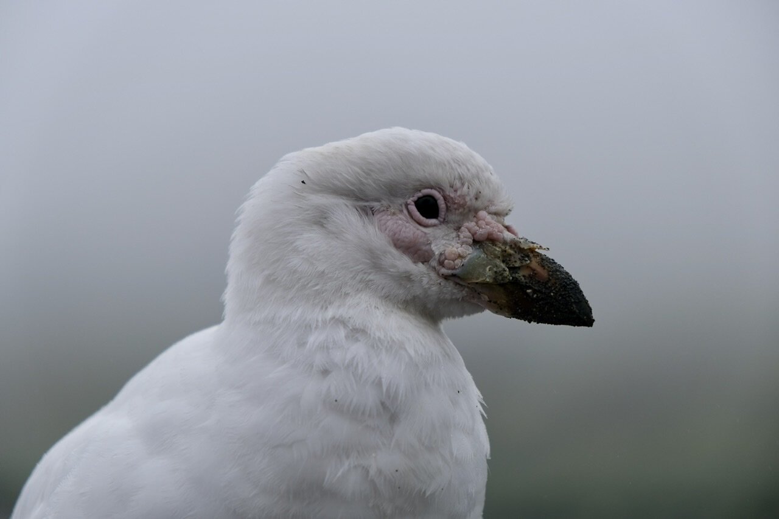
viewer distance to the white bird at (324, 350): 0.23 m
